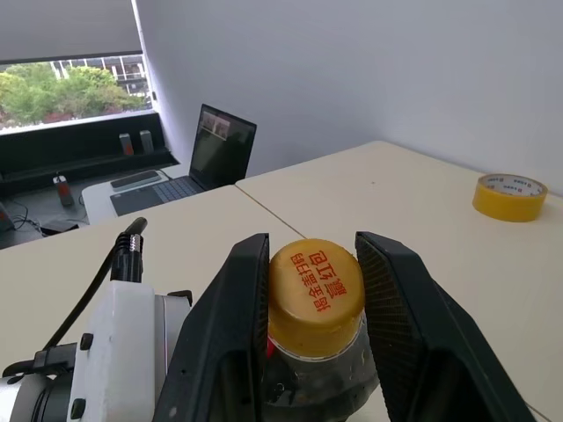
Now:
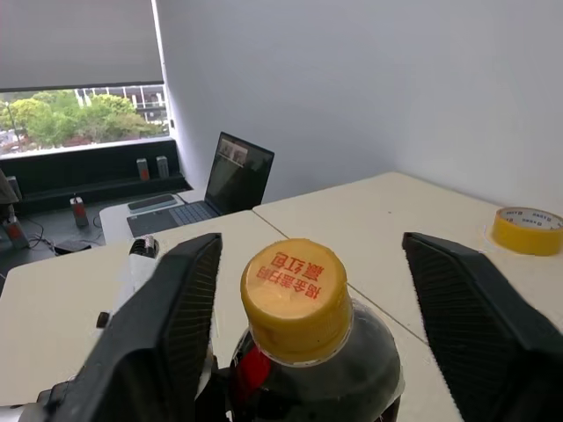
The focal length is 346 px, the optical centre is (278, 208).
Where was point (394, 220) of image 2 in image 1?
[378, 190]
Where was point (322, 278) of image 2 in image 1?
moved
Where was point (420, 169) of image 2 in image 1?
[404, 137]
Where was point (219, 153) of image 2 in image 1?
[201, 126]
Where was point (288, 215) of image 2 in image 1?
[271, 189]
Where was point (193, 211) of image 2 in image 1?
[178, 187]
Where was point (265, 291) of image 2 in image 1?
moved
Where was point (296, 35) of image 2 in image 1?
out of view
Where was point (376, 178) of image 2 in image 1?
[361, 148]
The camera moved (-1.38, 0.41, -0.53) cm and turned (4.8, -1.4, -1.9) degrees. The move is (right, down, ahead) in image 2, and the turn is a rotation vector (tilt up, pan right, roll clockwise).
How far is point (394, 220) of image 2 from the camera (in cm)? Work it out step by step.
Same point in image 1: (378, 190)
Lens distortion: small
Corrected for the turn = (378, 190) rotated by (-4.8, 1.4, 1.9) degrees = (387, 222)
Shift in x = 387 - 394 = -7 px, too small to triangulate
Depth by eye ~ 55.6 cm
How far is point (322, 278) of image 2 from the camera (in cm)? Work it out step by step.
Same point in image 1: it moved, so can't triangulate
Depth by eye ~ 8.2 cm
